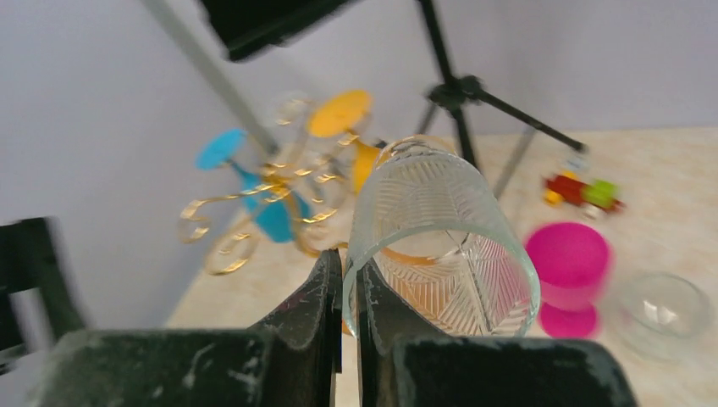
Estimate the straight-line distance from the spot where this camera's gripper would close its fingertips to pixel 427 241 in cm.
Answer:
3.6

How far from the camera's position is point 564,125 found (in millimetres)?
683

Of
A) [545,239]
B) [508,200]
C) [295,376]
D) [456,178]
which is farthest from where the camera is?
[508,200]

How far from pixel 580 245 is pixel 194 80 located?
89.3 centimetres

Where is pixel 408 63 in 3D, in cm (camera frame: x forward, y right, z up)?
(71.2, 9.6, 27.8)

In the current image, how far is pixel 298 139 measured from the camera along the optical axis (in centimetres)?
105.1

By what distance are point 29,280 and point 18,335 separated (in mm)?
45

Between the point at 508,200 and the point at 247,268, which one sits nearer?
the point at 508,200

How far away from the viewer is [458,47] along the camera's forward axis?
0.644 m

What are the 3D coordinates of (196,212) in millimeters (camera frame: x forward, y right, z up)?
(909, -407, -16)

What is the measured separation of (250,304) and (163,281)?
272 mm

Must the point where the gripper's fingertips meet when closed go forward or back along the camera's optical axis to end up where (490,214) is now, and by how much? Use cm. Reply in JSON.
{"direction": "back", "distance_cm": 2.6}

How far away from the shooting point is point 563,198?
0.588m

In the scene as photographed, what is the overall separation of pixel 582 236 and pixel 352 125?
27.9 cm

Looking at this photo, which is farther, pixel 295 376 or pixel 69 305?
pixel 69 305

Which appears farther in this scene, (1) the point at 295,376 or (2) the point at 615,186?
(2) the point at 615,186

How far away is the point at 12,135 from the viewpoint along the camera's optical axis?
0.631 m

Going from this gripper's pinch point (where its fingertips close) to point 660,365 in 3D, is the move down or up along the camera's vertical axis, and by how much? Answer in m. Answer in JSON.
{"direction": "down", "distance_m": 0.166}

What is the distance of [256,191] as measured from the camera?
415 mm

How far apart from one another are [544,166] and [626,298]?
10.46 inches

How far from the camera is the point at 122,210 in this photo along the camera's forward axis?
2.570 feet

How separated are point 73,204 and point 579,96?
963mm

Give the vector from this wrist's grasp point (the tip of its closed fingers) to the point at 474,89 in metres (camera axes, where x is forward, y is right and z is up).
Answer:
(0.304, 0.147, 0.165)

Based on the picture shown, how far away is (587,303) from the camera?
0.386 m

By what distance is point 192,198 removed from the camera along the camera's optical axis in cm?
91.9

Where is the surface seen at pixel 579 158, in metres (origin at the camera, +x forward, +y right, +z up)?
(0.634, 0.384, 0.082)

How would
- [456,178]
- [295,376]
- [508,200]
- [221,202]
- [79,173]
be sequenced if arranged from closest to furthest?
[295,376], [456,178], [508,200], [79,173], [221,202]
